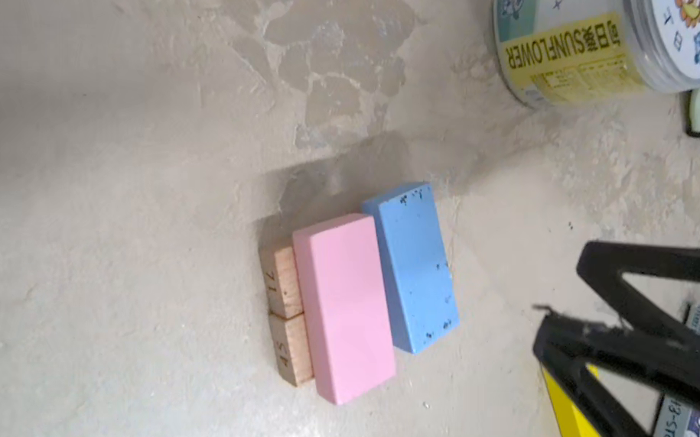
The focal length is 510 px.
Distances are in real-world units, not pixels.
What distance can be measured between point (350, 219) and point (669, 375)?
0.364 ft

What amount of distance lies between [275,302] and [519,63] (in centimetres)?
17.7

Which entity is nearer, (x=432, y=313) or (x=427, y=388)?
(x=432, y=313)

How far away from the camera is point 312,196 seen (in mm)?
220

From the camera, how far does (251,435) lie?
0.21 meters

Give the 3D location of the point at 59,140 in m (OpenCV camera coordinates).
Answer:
(-0.094, -0.025, 0.167)

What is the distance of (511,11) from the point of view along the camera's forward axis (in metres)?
0.27

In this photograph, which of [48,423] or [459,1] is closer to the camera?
[48,423]

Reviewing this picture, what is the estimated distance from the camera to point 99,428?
0.592 feet

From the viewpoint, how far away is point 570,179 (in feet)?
1.07

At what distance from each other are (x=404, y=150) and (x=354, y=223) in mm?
65

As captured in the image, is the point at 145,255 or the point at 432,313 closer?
the point at 145,255

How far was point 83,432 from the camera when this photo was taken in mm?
178

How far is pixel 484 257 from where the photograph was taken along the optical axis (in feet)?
0.93

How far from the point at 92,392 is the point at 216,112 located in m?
0.10

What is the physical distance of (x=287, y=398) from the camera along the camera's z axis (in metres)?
0.22

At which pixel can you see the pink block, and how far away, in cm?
[344,306], 19.7 cm

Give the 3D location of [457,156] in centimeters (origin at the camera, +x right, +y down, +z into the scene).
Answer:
(5.7, -3.2, 26.8)
